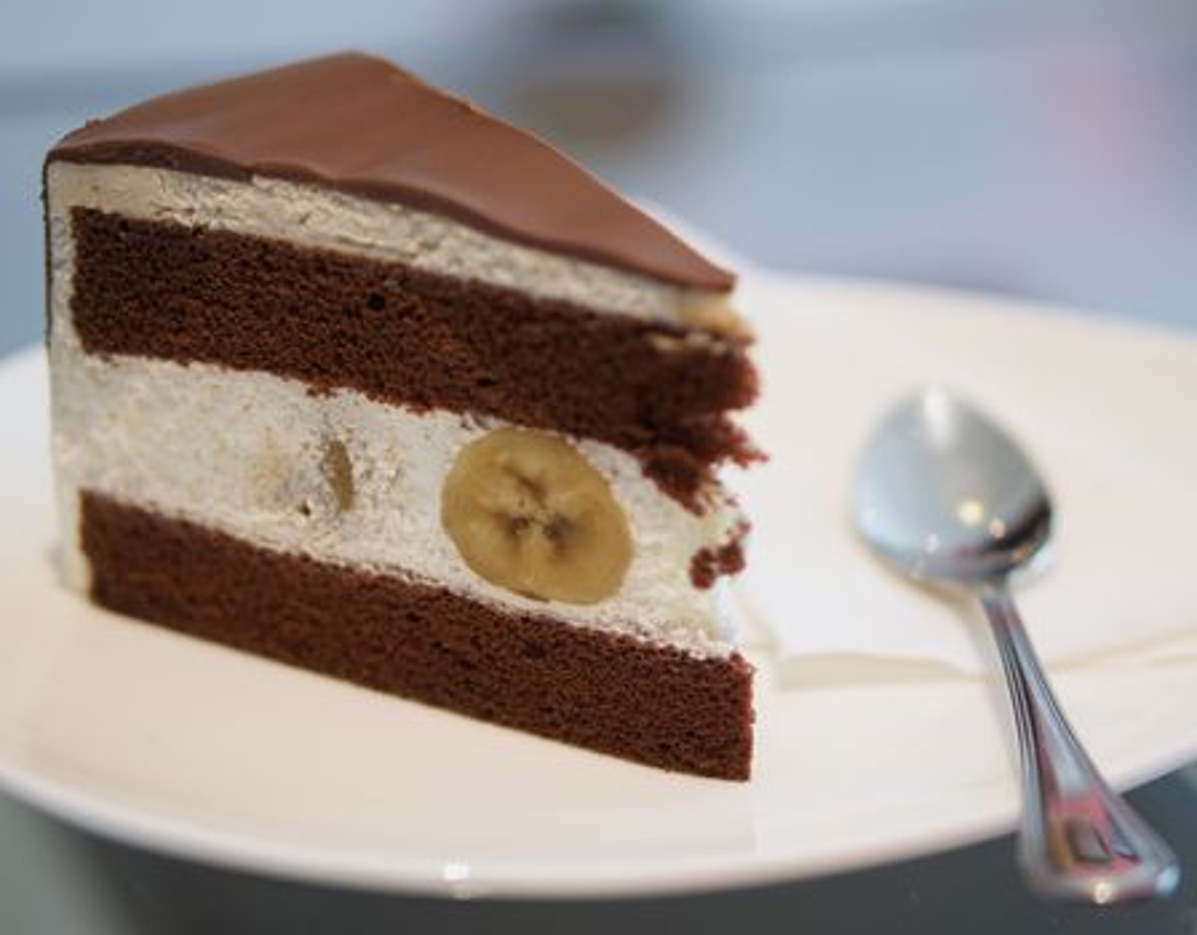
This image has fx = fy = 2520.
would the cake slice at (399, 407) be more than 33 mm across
yep

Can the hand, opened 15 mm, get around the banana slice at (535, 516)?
nope

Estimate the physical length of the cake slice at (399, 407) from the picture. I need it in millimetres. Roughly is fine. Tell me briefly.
Probably 118 mm.

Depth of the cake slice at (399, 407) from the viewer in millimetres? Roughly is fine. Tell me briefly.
It's about 345 mm away.

